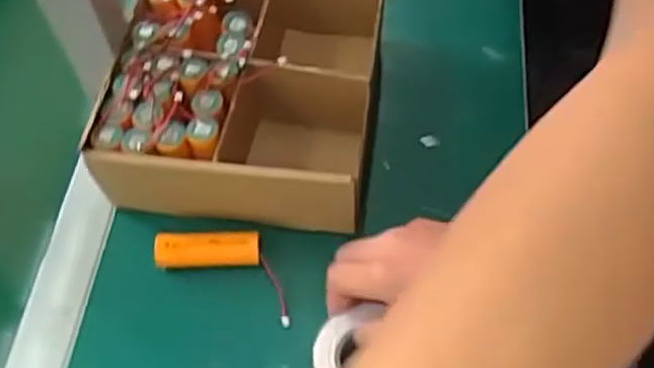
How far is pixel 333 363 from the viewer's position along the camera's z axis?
42.6 centimetres

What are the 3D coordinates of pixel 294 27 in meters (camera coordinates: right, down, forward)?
(-0.028, -0.131, 0.582)

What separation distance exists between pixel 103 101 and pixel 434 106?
251 mm

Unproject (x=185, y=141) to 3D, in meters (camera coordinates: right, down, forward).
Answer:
(-0.093, -0.028, 0.452)

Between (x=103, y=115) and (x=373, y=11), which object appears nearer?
(x=103, y=115)

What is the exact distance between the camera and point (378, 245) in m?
0.418

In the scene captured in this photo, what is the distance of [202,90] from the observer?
0.472 m

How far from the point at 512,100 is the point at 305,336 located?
0.840 feet

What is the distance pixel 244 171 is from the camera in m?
0.440

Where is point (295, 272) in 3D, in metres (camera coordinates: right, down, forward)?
(-0.022, 0.060, 0.481)

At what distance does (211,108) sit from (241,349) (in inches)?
6.29

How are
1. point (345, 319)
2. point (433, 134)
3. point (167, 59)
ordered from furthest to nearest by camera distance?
point (433, 134) > point (167, 59) > point (345, 319)

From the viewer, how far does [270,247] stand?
487mm

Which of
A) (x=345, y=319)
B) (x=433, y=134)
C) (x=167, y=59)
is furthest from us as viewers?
(x=433, y=134)

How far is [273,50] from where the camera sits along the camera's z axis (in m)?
0.605

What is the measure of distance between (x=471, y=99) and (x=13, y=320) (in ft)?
2.493

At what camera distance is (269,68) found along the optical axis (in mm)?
480

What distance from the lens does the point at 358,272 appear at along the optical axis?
420 mm

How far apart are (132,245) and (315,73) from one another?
0.577ft

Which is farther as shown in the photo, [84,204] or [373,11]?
[373,11]

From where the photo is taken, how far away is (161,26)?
0.501 meters

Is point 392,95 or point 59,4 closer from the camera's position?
point 59,4

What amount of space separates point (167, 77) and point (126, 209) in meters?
0.099
